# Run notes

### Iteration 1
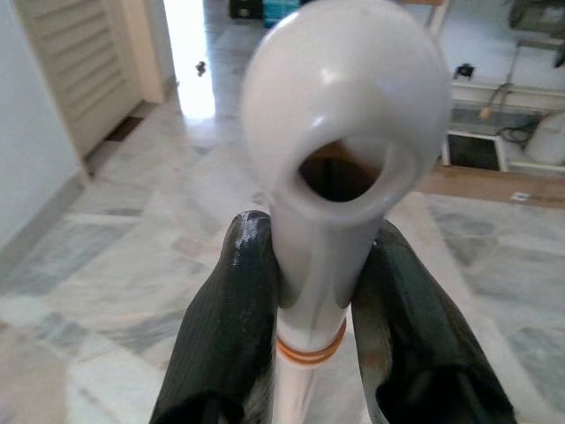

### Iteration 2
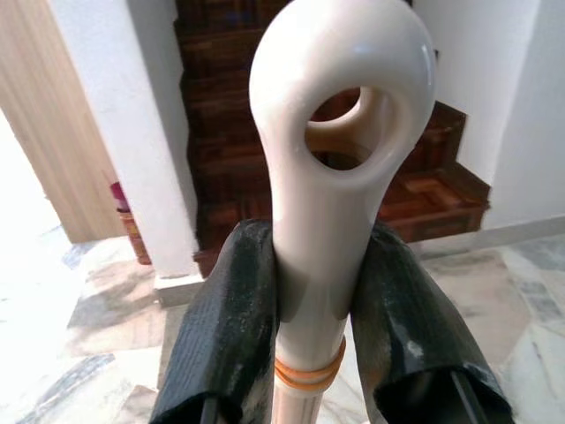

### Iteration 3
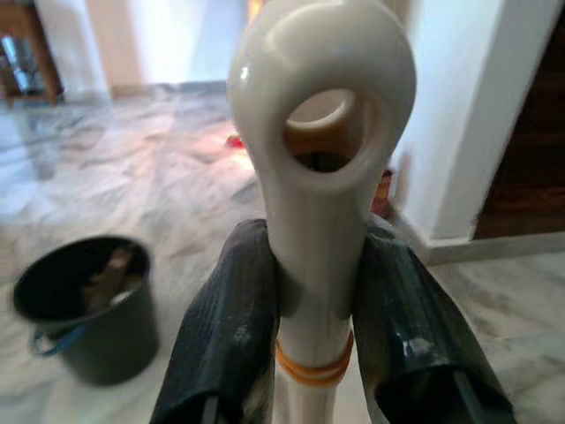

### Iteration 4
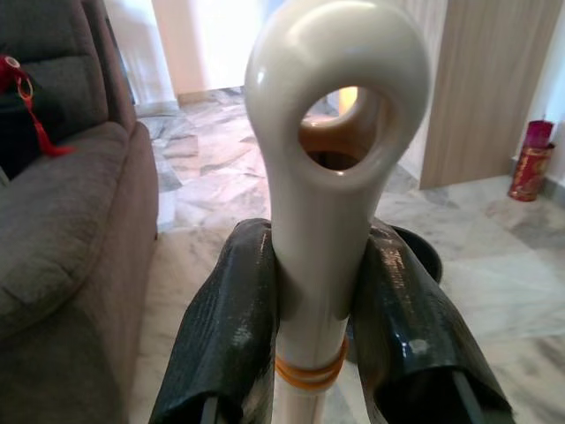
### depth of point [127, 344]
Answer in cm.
Estimated at 76.9 centimetres.

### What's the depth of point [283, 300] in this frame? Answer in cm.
I'd estimate 8.3 centimetres.

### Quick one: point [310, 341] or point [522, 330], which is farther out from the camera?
That would be point [522, 330].

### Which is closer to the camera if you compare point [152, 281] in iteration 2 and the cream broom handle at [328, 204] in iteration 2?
The cream broom handle at [328, 204] in iteration 2 sits closer.

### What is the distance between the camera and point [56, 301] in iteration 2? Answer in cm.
117.6 centimetres from the camera.

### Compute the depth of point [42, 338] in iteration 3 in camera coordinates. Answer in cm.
I'd say 89.0 centimetres.

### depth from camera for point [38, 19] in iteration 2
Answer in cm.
I'd estimate 103.0 centimetres.

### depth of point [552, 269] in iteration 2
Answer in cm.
That's 111.2 centimetres.

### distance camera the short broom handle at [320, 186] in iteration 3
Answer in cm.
It's about 6.3 centimetres away.

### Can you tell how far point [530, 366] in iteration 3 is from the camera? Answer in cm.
89.7 centimetres.

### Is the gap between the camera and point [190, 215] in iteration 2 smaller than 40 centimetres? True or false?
False

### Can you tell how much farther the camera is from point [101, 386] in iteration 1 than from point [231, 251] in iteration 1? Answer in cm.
Point [101, 386] in iteration 1 is farther by 73.5 centimetres.

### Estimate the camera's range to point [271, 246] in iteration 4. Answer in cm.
Looks like 7.8 centimetres.

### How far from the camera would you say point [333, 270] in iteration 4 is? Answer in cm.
Depth: 7.3 centimetres.

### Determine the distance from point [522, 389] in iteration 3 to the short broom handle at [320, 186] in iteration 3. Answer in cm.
About 104.3 centimetres, straight-line.

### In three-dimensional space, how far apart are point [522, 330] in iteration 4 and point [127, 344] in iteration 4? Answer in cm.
About 98.1 centimetres apart.

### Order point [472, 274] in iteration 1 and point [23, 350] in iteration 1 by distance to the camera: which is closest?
Looks like point [23, 350] in iteration 1.

